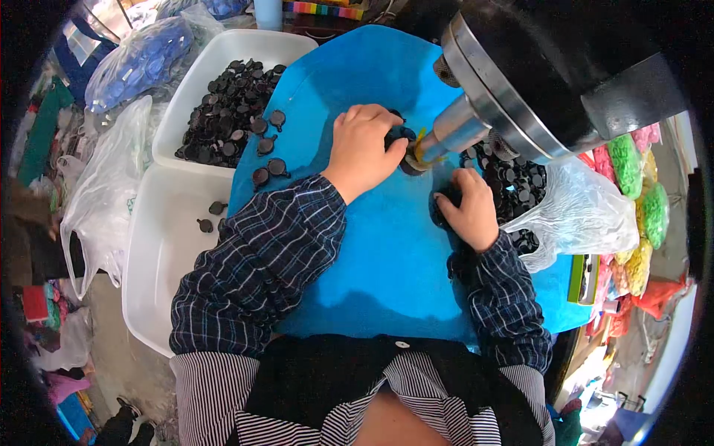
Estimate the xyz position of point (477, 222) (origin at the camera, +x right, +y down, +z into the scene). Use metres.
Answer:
(0.163, -0.004, 0.275)

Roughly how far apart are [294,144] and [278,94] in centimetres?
10.3

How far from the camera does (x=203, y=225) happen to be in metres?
0.352

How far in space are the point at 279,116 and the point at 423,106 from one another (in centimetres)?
23.2

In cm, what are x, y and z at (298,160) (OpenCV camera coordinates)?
(-8.1, -9.4, 31.0)

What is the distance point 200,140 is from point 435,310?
0.499m

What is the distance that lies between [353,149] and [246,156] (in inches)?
6.50

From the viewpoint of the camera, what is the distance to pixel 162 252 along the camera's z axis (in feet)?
1.102

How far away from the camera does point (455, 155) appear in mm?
368

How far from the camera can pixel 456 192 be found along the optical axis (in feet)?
1.019

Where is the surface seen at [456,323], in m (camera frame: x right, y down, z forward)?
(0.159, 0.154, 0.311)

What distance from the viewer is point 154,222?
33.4 centimetres

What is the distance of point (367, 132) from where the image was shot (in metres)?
0.246

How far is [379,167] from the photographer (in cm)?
25.9

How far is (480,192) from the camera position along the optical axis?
0.280 metres

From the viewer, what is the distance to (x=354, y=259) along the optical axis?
301 millimetres
